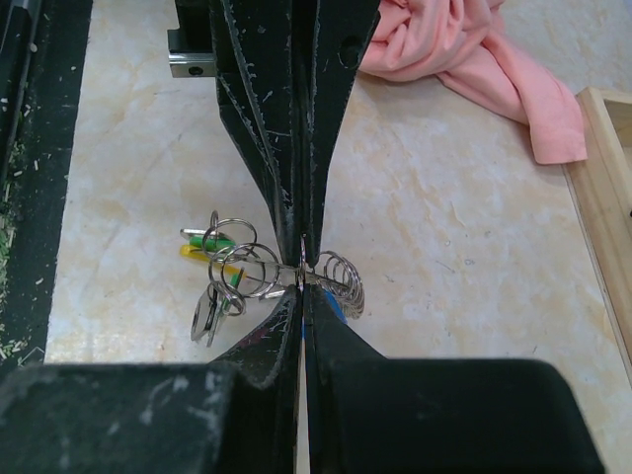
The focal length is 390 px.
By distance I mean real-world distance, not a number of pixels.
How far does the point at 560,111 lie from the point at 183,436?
0.45 meters

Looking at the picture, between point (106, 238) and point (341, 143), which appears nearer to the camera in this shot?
point (106, 238)

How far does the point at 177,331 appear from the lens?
246 millimetres

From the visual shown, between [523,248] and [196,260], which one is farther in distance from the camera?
[523,248]

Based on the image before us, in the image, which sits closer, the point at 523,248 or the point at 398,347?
the point at 398,347

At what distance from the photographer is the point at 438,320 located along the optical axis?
306 millimetres

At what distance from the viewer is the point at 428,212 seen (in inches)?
13.31

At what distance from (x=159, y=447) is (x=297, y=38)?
11.6 centimetres

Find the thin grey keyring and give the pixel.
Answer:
[301,261]

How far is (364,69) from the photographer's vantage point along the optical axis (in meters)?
0.34

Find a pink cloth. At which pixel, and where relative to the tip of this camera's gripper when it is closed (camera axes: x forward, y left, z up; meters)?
[464,49], offset (0.215, -0.145, 0.201)

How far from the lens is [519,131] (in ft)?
1.35

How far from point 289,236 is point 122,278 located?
0.15 meters

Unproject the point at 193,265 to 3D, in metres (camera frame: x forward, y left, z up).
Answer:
(0.263, 0.083, -0.017)

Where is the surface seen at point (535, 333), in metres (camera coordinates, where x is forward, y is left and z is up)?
(0.331, -0.190, -0.080)

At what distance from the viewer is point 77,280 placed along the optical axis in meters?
0.24

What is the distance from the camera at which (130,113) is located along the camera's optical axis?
11.23 inches

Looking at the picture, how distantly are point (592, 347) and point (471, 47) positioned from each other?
29.9 centimetres

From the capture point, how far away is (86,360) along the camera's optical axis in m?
0.23
